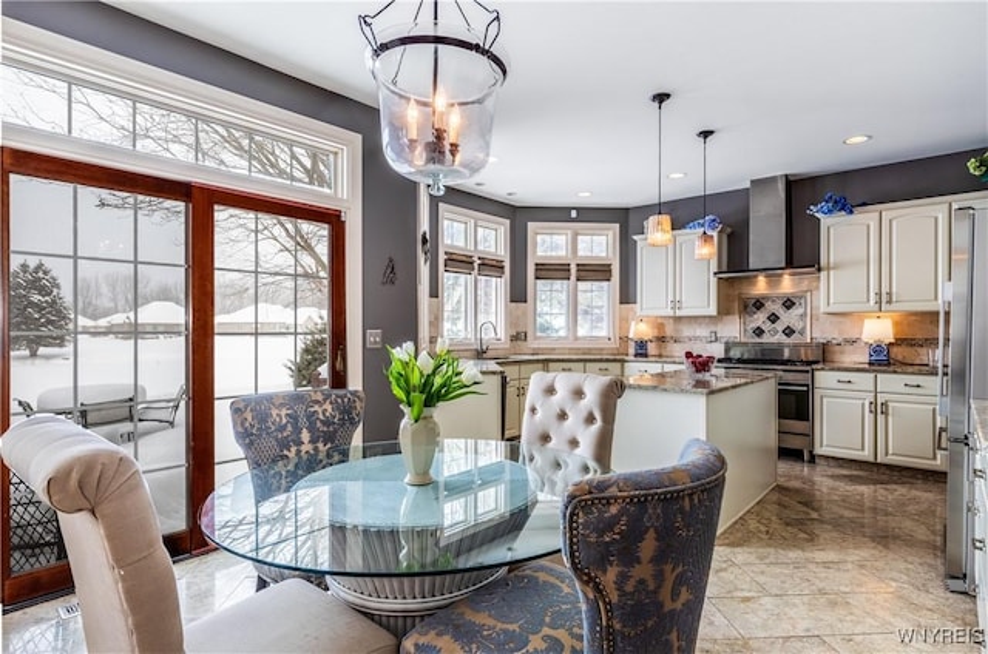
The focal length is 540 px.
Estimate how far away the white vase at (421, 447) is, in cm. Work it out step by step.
Endpoints: (426, 409), (426, 485)
True size: about 25.8 cm
Size in the image = 485 - 409 = 76 px
Depth = focal length * true size / size in the image = 540 * 25.8 / 76 = 183.3 cm
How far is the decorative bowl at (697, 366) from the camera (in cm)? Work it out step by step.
Endpoints: (684, 361), (715, 361)
True size: about 22.4 cm
Size in the image = 715 - 684 = 31 px
Depth = focal length * true size / size in the image = 540 * 22.4 / 31 = 390.2 cm
